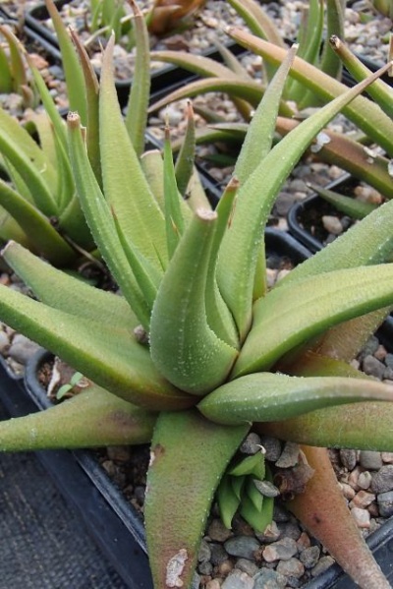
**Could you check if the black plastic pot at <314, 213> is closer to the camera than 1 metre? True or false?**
True

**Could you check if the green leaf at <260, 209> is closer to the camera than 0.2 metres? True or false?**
False

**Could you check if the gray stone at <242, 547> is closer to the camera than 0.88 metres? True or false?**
True

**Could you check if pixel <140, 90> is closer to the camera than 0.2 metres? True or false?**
False

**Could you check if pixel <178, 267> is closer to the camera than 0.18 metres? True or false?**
False

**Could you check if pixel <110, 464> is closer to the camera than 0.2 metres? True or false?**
False

